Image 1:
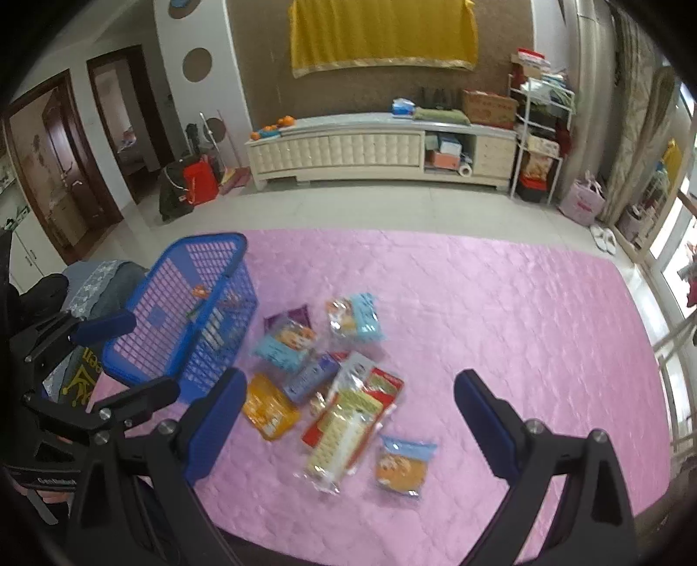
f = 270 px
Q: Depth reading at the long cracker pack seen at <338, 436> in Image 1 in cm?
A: 27.2 cm.
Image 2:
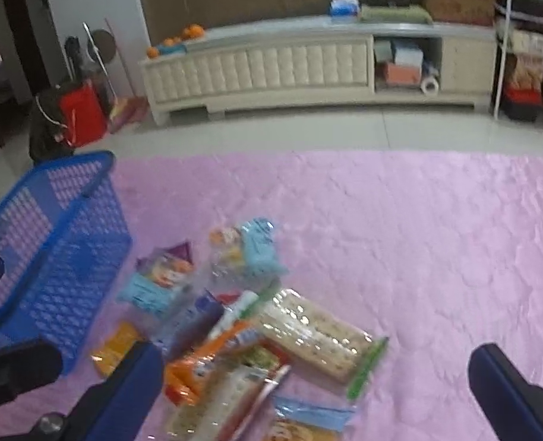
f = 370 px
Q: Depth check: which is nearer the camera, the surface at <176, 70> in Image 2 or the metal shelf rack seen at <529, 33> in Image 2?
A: The metal shelf rack seen at <529, 33> in Image 2.
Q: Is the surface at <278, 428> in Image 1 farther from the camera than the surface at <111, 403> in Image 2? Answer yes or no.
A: Yes.
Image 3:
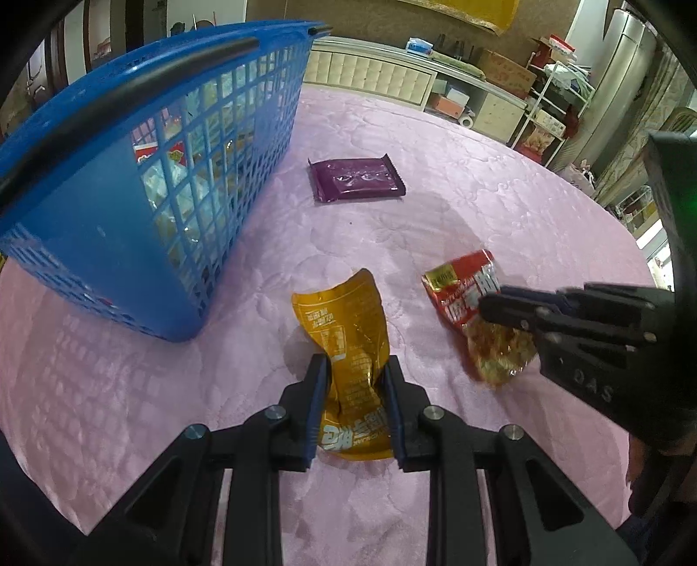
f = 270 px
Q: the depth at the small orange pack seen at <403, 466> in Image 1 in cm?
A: 23.5 cm.
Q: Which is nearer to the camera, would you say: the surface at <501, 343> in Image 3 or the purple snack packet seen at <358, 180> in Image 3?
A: The surface at <501, 343> in Image 3.
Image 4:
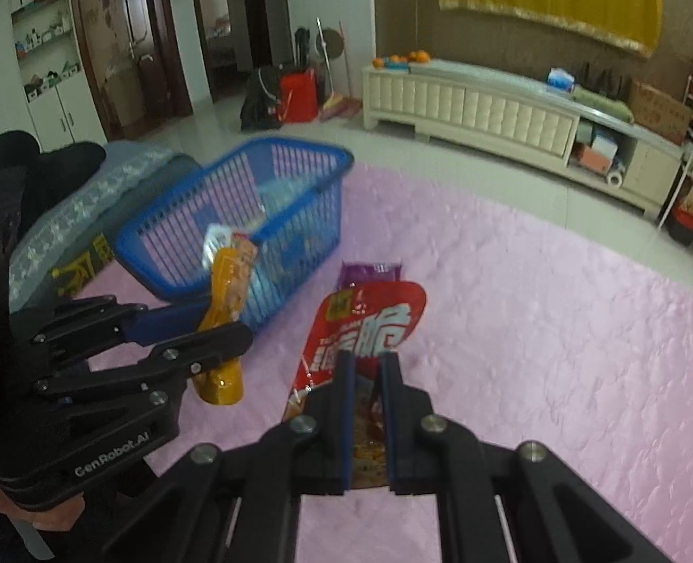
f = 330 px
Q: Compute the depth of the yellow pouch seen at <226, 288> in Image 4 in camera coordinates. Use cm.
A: 14.2 cm.
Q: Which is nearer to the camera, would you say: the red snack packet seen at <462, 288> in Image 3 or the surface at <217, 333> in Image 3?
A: The surface at <217, 333> in Image 3.
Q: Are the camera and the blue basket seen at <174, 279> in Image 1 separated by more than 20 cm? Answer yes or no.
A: Yes.
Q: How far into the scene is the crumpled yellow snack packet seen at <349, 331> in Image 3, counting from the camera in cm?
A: 11.3 cm.
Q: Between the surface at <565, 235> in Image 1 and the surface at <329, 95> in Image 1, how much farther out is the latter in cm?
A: 26.3 cm.
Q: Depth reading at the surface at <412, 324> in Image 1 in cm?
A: 37.8 cm.
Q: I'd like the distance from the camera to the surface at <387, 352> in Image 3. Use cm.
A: 11.0 cm.
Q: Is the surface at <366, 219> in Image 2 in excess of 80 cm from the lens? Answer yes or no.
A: No.
